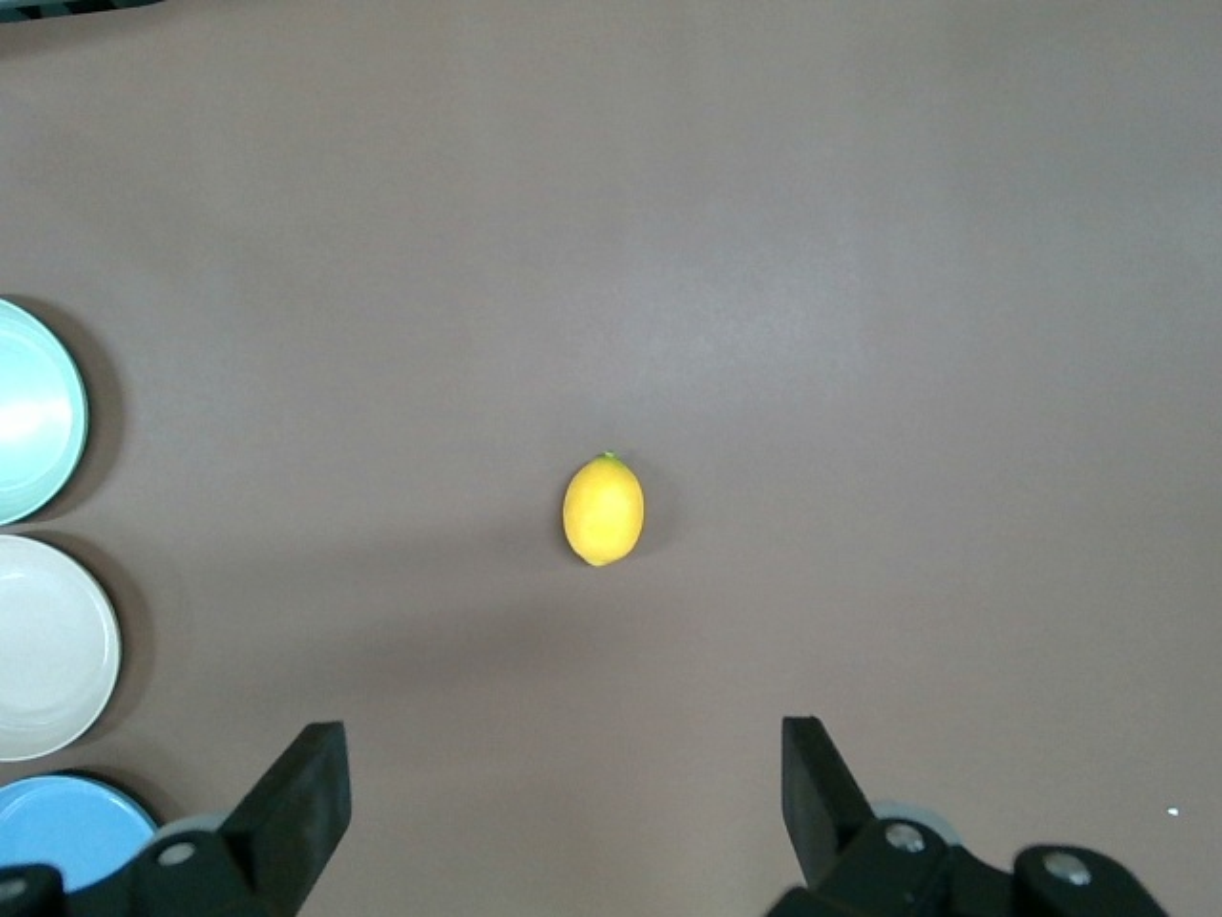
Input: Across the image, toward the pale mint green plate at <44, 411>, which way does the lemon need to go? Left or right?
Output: Left
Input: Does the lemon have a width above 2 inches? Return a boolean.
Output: True
